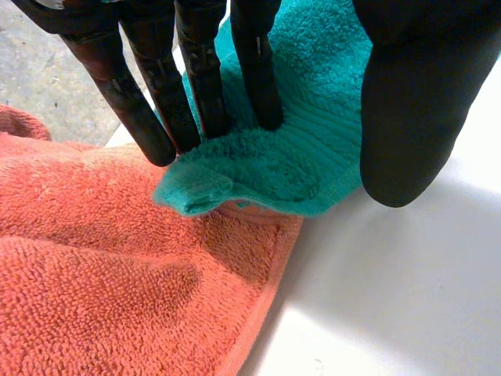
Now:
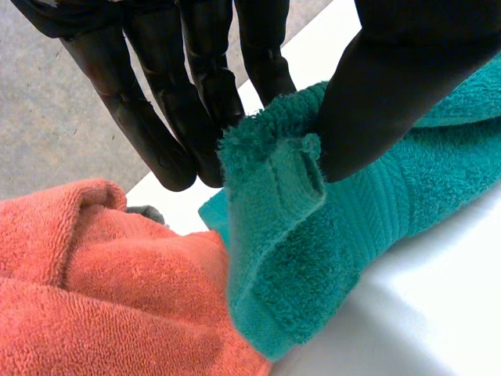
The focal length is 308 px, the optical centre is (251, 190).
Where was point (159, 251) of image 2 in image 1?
[80, 160]
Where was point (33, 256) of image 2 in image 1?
out of view
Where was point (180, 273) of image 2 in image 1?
[116, 184]
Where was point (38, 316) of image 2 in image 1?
out of view
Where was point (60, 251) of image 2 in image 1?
out of view
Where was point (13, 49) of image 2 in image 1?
out of view
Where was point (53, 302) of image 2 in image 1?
out of view
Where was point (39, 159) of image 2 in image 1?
out of view
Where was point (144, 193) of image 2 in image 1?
hidden
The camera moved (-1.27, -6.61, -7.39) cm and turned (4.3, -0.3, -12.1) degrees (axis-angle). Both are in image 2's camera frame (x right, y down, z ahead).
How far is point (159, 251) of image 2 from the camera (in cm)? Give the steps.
Match in image 1: (80, 160)
Lens distortion: small
Without the rotation = (80, 160) rotated by (-4.3, 0.3, 12.1) degrees = (91, 149)
Shift in y = 149 - 251 = -102 px
Pixels from centre = 149 - 190 = -41 px
Depth = (focal length * move down - pixels from centre * move ahead) / shift = (308 * (-6.61) - (-41) * (-7.39)) / (-102) = (-2035.88 - 302.99) / (-102) = -2338.87 / (-102) = 22.9 cm
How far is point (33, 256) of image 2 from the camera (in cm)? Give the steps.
Match in image 1: out of view, so can't triangulate
Depth by eye: about 18.8 cm
